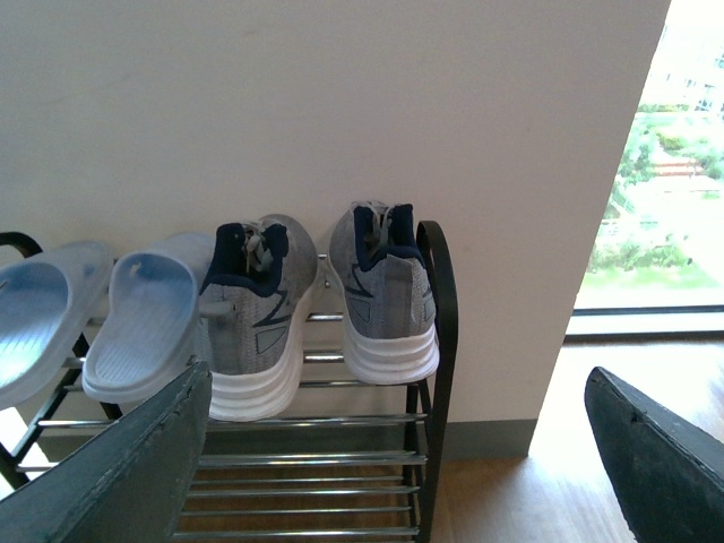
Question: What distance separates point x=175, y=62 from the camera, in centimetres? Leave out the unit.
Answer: 45.2

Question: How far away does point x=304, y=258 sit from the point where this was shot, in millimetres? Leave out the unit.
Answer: 453

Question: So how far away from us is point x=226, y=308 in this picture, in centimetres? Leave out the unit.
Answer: 32.8

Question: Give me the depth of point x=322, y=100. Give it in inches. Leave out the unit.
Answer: 18.7

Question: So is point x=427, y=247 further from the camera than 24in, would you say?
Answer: no

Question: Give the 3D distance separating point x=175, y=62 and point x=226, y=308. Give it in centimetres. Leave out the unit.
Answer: 28.4

